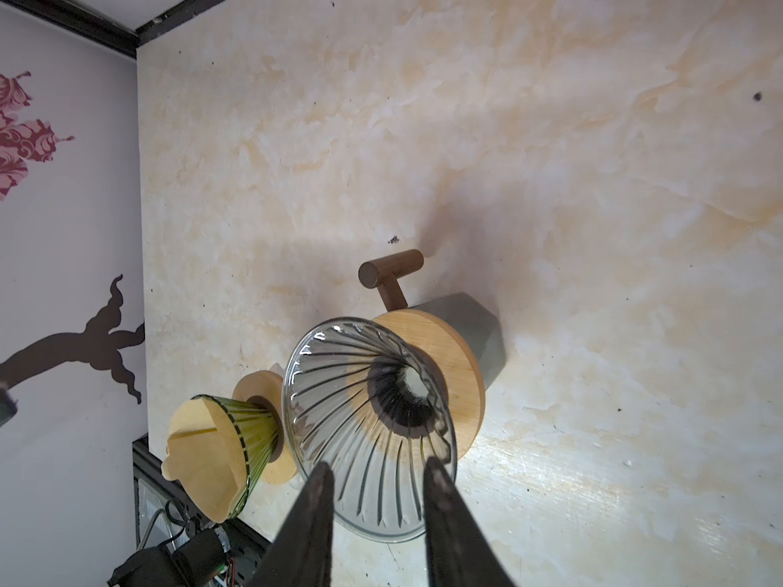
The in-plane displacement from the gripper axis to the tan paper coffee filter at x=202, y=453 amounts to 0.151m to the left and 0.172m down.
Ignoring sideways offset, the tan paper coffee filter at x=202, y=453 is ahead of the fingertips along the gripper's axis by 0.144m.
